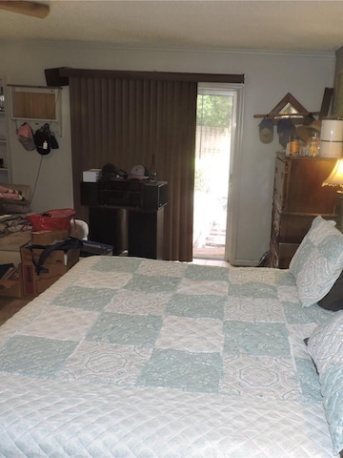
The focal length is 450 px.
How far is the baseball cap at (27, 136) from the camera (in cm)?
477.7
